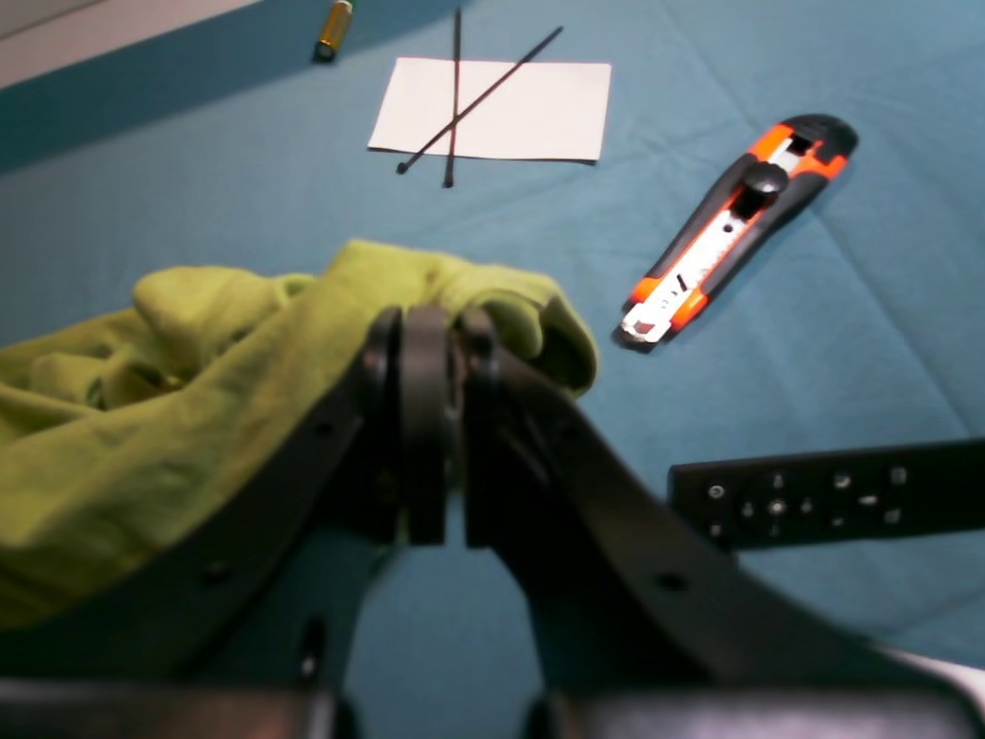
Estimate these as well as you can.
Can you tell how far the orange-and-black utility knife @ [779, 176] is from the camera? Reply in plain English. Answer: The orange-and-black utility knife @ [779, 176] lies at roughly 28.1 centimeters from the camera.
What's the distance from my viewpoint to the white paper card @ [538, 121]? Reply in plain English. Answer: The camera is separated from the white paper card @ [538, 121] by 34.1 centimeters.
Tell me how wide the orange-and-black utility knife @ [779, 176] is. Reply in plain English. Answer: Side to side, the width of the orange-and-black utility knife @ [779, 176] is about 3.7 centimeters.
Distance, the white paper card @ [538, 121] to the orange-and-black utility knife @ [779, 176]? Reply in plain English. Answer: Measured in 3D, the distance from the white paper card @ [538, 121] to the orange-and-black utility knife @ [779, 176] is 13.7 centimeters.
